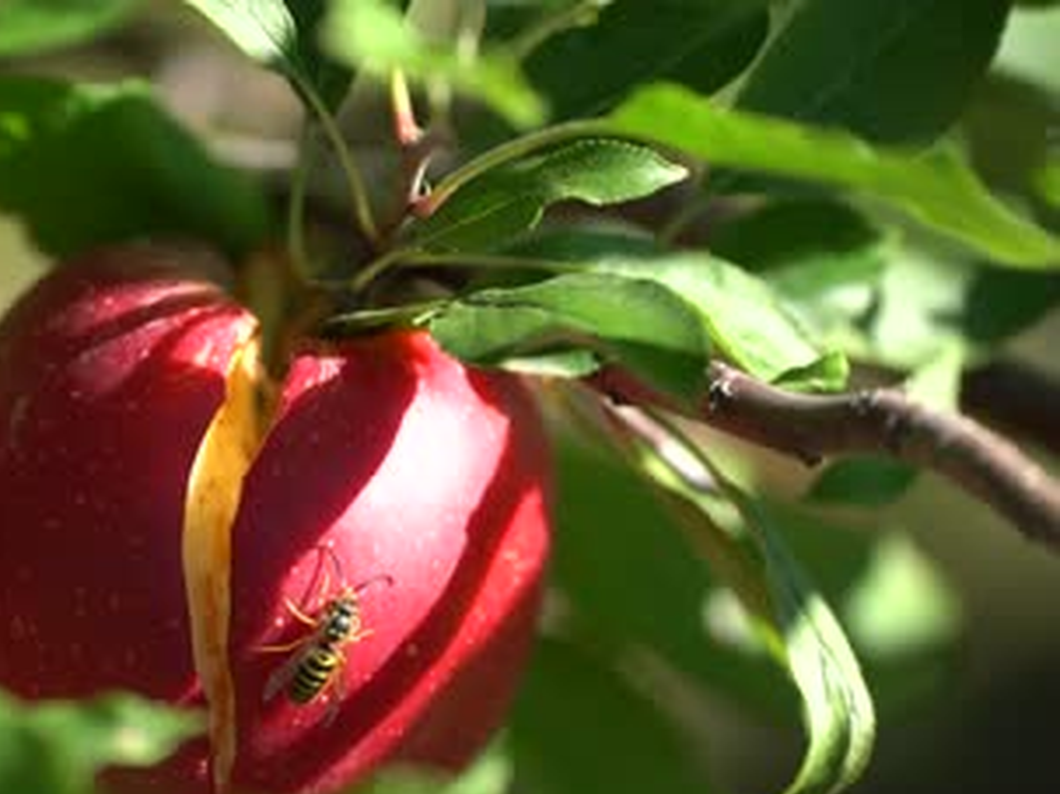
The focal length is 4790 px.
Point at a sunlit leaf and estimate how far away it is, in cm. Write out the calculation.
Position in the image: (774, 627)
Opposite edges: (666, 428), (837, 792)
Size in pixels = sqrt((837 - 666)^2 + (792 - 428)^2) = 402 px
Real size ≈ 4.8 cm
Distance from the camera = focal length * real size / size in pixels = 4790 * 4.8 / 402 = 57.2 cm
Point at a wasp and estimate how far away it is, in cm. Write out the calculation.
Position in the image: (323, 638)
Opposite edges: (299, 704), (341, 564)
Size in pixels = sqrt((341 - 299)^2 + (704 - 564)^2) = 146 px
Real size ≈ 1.8 cm
Distance from the camera = focal length * real size / size in pixels = 4790 * 1.8 / 146 = 59.1 cm
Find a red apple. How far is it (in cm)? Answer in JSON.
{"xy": [302, 512], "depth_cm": 58.2}
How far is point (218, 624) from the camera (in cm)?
58.0
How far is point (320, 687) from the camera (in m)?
0.583
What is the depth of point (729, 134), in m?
0.517
